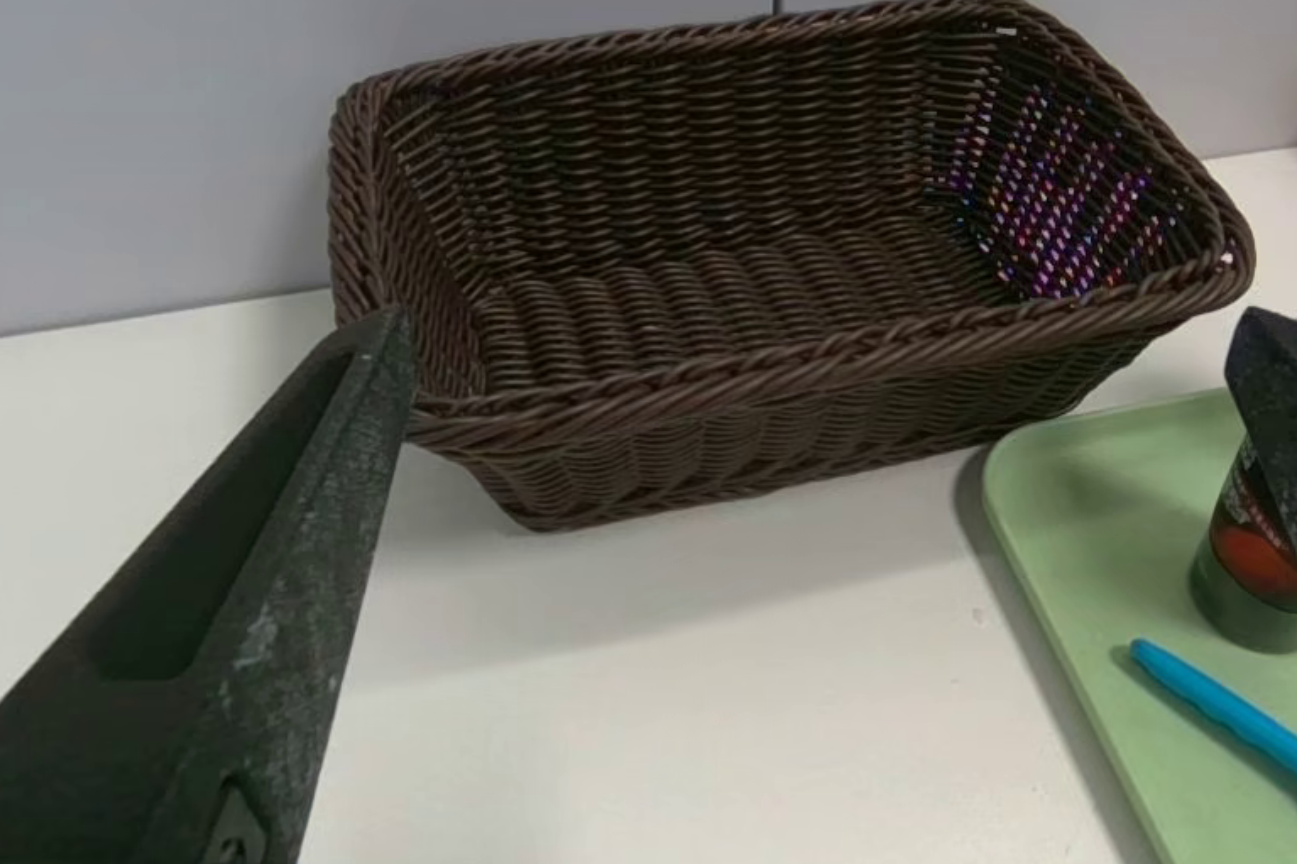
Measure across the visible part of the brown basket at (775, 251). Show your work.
Physical size: about 18.7 cm
Edges: (747, 23), (830, 474)
Apparent size = sqrt((830 - 747)^2 + (474 - 23)^2) = 459 px
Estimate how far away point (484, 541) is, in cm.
39.6
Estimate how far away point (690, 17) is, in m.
0.445
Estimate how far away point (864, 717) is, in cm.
34.6
